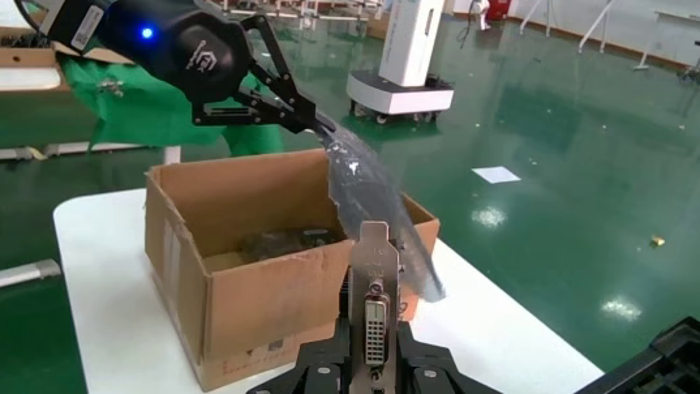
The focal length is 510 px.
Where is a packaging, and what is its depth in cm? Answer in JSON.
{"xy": [244, 316], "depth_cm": 54.1}
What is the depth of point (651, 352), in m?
0.51
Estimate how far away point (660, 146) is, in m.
4.02
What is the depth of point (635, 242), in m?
2.54
